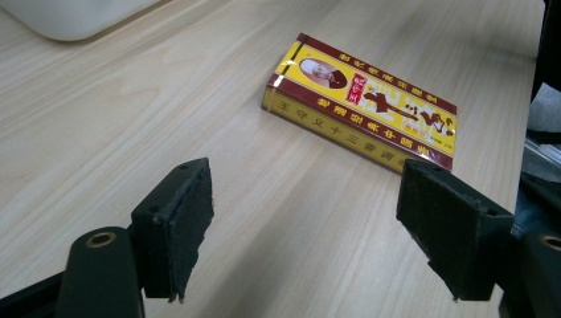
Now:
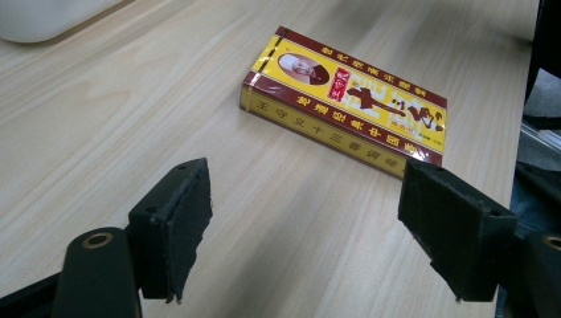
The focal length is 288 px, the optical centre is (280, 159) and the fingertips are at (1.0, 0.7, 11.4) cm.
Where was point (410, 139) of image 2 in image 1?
[423, 142]
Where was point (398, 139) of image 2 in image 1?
[412, 142]
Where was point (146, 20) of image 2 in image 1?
[174, 23]
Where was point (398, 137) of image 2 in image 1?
[412, 139]
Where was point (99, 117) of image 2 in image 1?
[131, 112]
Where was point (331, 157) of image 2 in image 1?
[346, 157]
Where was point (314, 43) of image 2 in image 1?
[332, 49]
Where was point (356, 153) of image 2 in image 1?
[371, 153]
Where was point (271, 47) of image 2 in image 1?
[293, 52]
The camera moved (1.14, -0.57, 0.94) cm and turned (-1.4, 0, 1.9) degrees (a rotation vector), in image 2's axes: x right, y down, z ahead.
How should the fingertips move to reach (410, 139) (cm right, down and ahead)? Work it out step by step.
Match in image 1: (423, 142)
Lens distortion: small
With the camera's turn undone = (423, 142) rotated by (1.4, 0, -1.9) degrees = (423, 130)
Parallax in x = 423 - 410 = 13 px
Pixels from centre = 423 - 280 = 143 px
Depth = (focal length * move right - pixels from centre * move ahead) / parallax = (288 * 1.14 - 143 * 0.94) / 13 = (328.32 - 134.42) / 13 = 193.9 / 13 = 14.9 cm
Right of the camera = (x - centre x) * depth / focal length = (410 - 280) * 14.9 / 288 = 6.7 cm
Down from the camera = (y - centre y) * depth / focal length = (139 - 159) * 14.9 / 288 = -1.0 cm
Offset = (right, down, depth) - fingertips = (6.7, -1.0, 14.9) - (1.0, 0.7, 11.4) = (5.7, -1.7, 3.5) cm
Between the fingers? no
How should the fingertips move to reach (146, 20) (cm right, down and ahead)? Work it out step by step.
Match in image 1: (174, 23)
Lens distortion: small
With the camera's turn undone = (174, 23) rotated by (1.4, 0, -1.9) degrees = (168, 18)
Parallax in x = 168 - 146 = 22 px
Pixels from centre = 168 - 280 = -112 px
Depth = (focal length * move right - pixels from centre * move ahead) / parallax = (288 * 1.14 - (-112) * 0.94) / 22 = (328.32 - (-105.28)) / 22 = 433.6 / 22 = 19.7 cm
Right of the camera ≈ -9.3 cm
Down from the camera ≈ -9.6 cm
Offset = (right, down, depth) - fingertips = (-9.3, -9.6, 19.7) - (1.0, 0.7, 11.4) = (-10.3, -10.3, 8.3) cm
Between the fingers? no
